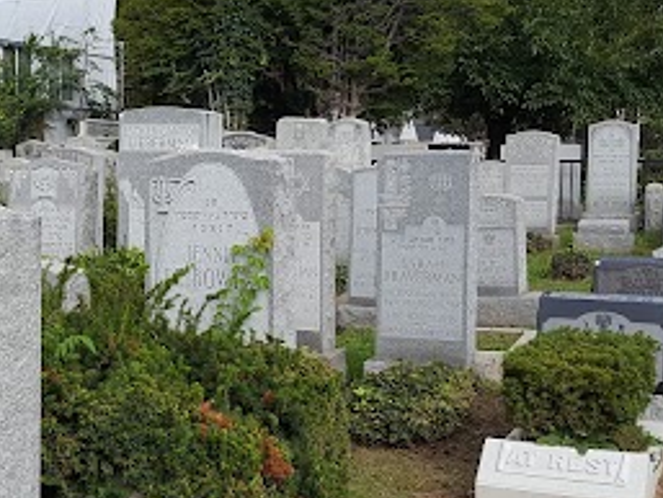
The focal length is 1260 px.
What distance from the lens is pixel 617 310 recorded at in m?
8.78

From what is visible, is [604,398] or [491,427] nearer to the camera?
[604,398]

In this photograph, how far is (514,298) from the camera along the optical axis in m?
13.2

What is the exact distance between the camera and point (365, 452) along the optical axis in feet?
28.1

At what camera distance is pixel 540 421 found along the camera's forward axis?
7579 millimetres

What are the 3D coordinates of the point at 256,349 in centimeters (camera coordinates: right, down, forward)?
(-35, 47, 585)

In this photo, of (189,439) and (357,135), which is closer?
(189,439)

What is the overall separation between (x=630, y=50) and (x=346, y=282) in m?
19.1

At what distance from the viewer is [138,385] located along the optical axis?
186 inches

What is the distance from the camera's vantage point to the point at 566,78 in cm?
3172

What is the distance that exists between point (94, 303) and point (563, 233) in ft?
54.6

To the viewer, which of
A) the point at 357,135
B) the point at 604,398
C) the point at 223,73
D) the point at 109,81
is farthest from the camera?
the point at 109,81

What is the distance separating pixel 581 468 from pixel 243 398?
8.53 feet

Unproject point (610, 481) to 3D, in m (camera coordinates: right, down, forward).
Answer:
(1.49, 1.26, 7.07)

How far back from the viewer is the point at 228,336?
584cm

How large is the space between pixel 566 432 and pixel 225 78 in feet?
80.7

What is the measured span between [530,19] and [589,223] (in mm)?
12748

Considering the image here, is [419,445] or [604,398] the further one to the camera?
[419,445]

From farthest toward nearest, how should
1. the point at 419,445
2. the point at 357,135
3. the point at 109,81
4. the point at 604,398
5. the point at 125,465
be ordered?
the point at 109,81
the point at 357,135
the point at 419,445
the point at 604,398
the point at 125,465

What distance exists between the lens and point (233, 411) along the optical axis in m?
5.21

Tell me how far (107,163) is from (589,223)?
7.58 meters

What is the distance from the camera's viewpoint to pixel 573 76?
3174 centimetres

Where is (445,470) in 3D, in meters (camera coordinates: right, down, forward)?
(0.71, 1.42, 8.19)
